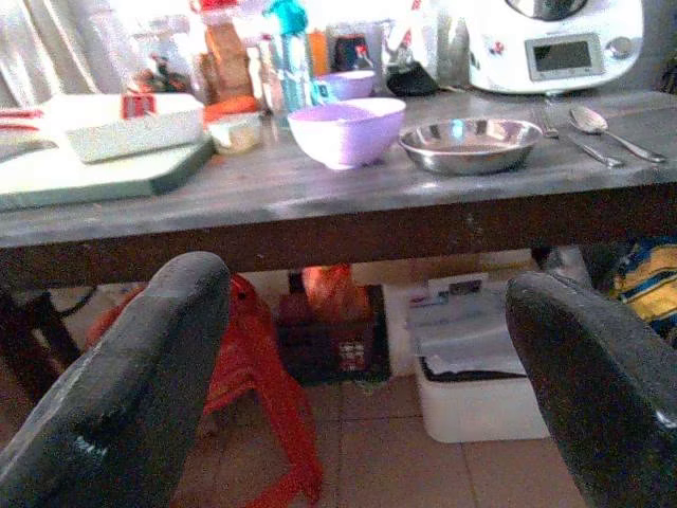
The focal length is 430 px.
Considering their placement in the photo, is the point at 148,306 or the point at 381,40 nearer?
the point at 148,306

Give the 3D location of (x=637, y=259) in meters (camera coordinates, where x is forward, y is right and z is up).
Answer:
(0.896, 0.610, -0.009)

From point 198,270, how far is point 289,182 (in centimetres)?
43.6

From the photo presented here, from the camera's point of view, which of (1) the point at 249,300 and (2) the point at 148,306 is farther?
(1) the point at 249,300

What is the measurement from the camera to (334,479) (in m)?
0.95

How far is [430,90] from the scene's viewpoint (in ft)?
3.05

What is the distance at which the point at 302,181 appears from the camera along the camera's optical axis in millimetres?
511

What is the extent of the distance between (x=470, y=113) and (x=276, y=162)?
0.35 m

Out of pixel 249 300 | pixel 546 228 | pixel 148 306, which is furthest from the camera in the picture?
pixel 249 300

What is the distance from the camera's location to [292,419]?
81.8 cm

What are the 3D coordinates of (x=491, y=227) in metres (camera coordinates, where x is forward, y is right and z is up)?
(0.468, 0.160, 0.030)

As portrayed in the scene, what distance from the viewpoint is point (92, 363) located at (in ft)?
0.21

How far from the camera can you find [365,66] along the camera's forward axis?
3.107ft

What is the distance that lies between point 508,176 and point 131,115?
1.795 feet

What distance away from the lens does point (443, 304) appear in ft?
3.29

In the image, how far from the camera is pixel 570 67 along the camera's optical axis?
0.74 metres

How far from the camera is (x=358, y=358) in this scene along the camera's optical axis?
1.17 metres

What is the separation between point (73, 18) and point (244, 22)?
15.24 inches

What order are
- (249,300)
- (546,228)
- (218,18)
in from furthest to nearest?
1. (218,18)
2. (249,300)
3. (546,228)

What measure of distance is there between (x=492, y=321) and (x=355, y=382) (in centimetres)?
44.2

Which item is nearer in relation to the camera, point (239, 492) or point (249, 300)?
point (249, 300)

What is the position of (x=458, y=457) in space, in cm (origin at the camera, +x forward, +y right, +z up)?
(96.2, 25.7, -44.9)

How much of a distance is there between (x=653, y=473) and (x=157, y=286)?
8.4cm
